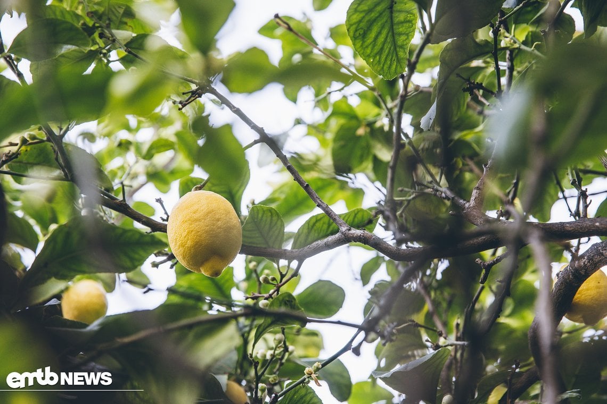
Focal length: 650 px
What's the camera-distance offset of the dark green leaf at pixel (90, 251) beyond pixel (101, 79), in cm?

The dark green leaf at pixel (90, 251) is 26.7 cm farther back.

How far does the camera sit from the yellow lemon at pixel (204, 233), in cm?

Roughly 58.0 cm.

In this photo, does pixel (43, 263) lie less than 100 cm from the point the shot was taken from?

Yes

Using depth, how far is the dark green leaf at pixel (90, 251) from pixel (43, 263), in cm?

They're about 4.5 cm apart.

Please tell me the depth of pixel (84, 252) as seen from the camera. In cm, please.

About 57.7 cm.

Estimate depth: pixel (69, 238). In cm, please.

The depth is 57.5 cm.

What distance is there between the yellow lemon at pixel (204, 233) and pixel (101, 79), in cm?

Looks like 29.0 cm.

